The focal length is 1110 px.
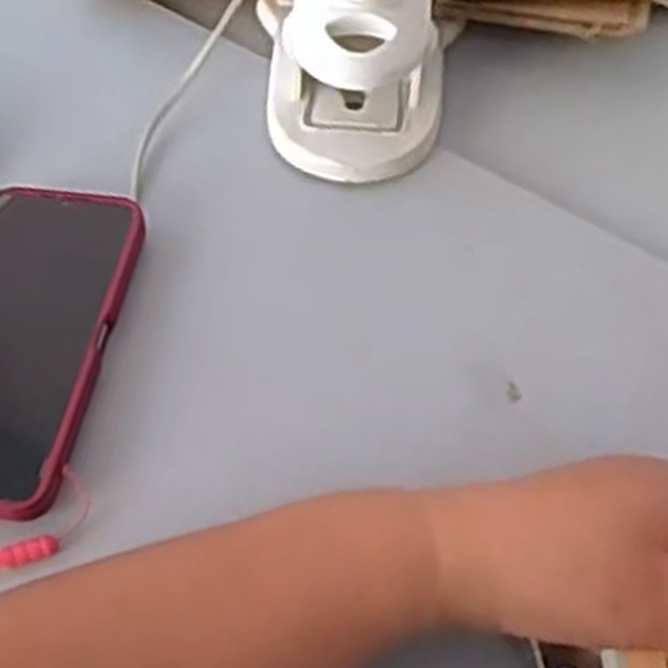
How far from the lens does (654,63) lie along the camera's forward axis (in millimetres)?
607

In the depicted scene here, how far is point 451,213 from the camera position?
53.2 cm

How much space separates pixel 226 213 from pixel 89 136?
0.388 feet

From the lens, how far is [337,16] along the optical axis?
20.37 inches

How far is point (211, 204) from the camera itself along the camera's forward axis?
528 mm

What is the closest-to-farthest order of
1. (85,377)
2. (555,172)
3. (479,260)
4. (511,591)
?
(511,591) < (85,377) < (479,260) < (555,172)

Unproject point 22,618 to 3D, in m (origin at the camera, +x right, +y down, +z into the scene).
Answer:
(-0.099, 0.090, 0.340)

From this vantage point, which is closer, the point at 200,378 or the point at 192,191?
the point at 200,378

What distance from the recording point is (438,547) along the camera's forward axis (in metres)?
0.364

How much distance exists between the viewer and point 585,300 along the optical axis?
50.8 cm

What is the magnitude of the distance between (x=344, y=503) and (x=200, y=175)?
0.219 m

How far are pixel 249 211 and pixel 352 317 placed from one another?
2.96 inches

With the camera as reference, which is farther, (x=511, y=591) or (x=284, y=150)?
(x=284, y=150)

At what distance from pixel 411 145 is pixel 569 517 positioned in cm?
24.3

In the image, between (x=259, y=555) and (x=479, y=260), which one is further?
(x=479, y=260)

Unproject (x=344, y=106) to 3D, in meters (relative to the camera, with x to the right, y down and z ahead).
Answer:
(0.004, -0.112, 0.561)

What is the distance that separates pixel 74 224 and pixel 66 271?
0.076ft

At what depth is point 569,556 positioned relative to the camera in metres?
0.358

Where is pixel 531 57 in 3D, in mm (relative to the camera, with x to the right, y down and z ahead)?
(104, -145, 609)

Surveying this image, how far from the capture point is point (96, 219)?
51.4cm

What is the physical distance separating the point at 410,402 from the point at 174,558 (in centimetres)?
15.3

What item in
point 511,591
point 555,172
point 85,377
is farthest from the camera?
point 555,172

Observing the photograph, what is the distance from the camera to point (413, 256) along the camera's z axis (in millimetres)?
515
